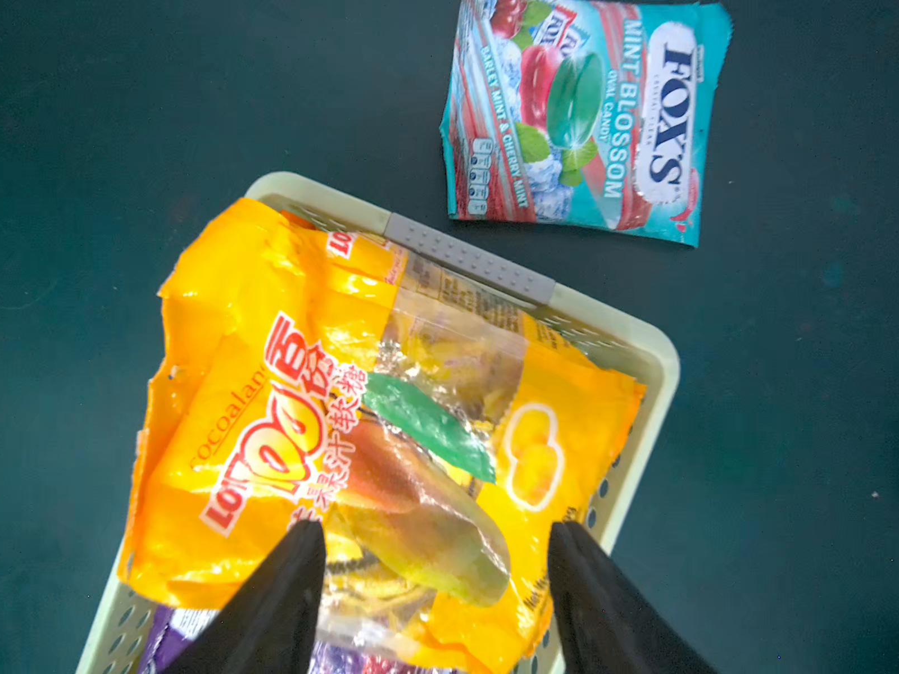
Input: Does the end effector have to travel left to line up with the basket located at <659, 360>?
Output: no
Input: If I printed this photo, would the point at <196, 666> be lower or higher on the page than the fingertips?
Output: lower
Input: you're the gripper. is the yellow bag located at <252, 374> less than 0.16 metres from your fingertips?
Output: yes
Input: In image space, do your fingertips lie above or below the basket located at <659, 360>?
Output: below
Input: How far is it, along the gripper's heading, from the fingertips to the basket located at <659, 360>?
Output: 8.5 centimetres
